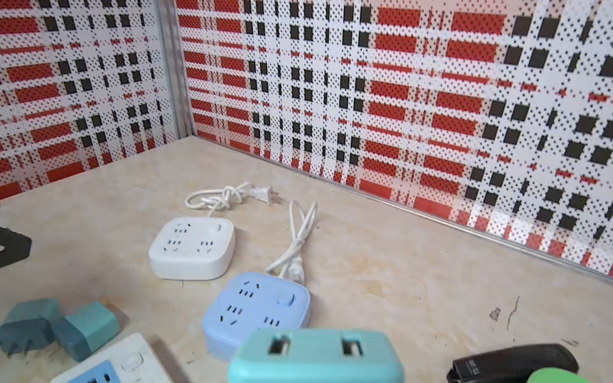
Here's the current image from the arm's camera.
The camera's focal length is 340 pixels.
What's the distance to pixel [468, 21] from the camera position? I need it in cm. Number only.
49.4
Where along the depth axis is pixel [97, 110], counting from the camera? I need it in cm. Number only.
73.7
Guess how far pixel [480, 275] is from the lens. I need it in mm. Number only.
444
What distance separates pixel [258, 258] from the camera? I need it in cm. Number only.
46.3
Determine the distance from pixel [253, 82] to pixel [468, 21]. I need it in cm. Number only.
43.0
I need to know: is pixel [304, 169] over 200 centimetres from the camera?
No.
